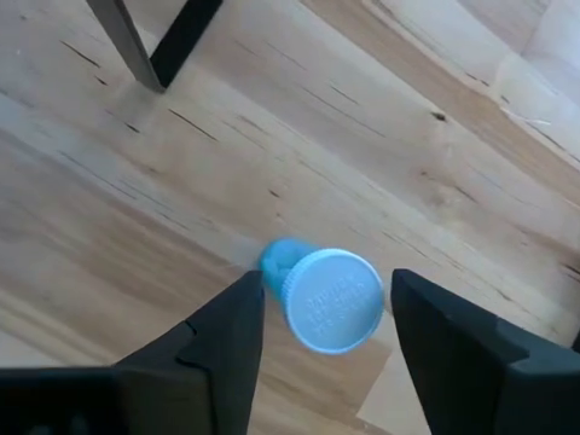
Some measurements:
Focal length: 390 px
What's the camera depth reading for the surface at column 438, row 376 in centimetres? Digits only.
7.9
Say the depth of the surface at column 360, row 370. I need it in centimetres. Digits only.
16.7
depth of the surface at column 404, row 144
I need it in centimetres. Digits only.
16.7
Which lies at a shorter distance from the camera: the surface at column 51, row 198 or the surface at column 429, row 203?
surface at column 51, row 198
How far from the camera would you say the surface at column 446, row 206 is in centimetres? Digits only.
17.3
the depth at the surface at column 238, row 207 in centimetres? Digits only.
15.3
